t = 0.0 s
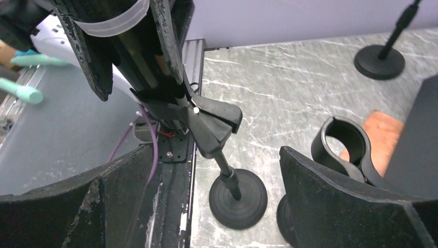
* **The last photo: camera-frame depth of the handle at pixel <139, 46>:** 120 mm
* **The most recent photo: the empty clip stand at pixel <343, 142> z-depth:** 236 mm
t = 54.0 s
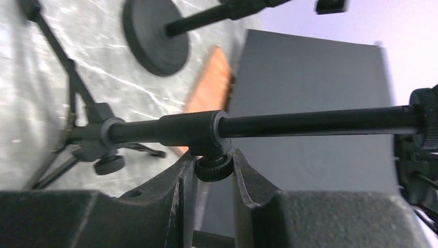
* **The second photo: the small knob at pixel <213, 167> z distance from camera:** 122 mm
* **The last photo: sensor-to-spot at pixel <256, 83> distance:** 424 mm
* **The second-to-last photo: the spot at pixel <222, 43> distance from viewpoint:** 690 mm
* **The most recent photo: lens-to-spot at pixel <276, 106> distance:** 398 mm
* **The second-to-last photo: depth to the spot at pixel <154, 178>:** 463 mm
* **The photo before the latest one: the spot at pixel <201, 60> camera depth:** 640 mm
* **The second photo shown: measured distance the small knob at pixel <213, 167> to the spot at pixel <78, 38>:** 186 mm
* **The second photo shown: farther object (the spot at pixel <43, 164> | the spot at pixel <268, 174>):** the spot at pixel <268, 174>
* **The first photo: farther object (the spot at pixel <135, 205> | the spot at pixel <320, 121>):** the spot at pixel <320, 121>
